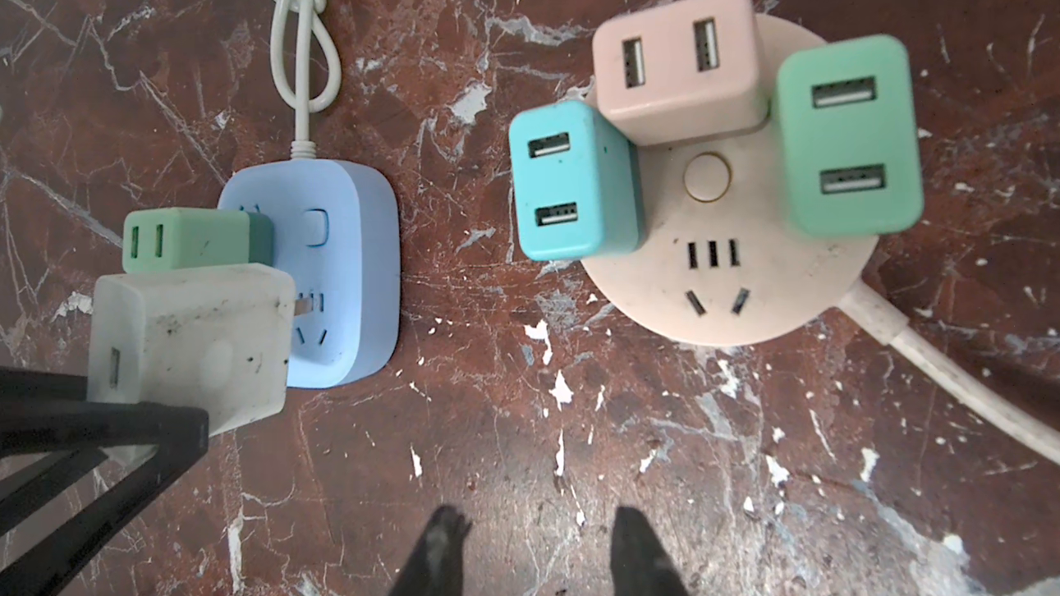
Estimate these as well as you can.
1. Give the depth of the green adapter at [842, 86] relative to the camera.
Maybe 12.5cm.
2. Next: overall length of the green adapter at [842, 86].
Roughly 4.0cm at its longest.
